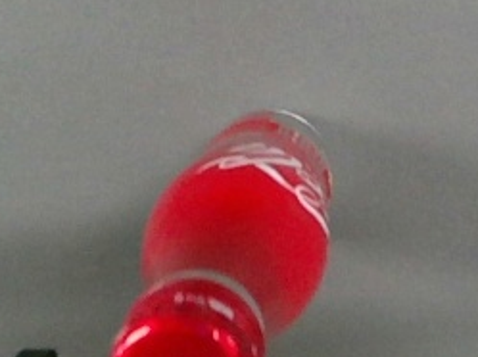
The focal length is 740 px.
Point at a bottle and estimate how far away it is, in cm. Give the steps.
Location: (237, 231)
Edge pixels: (142, 254), (308, 301)
Size in pixels = √((308 - 142)² + (301 - 254)²) = 173 px
True size ≈ 4.2 cm
Distance from the camera = focal length · true size / size in pixels = 740 · 4.2 / 173 = 18.0 cm
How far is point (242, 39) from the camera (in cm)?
30.6
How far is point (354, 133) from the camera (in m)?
0.310
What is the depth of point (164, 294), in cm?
13.0
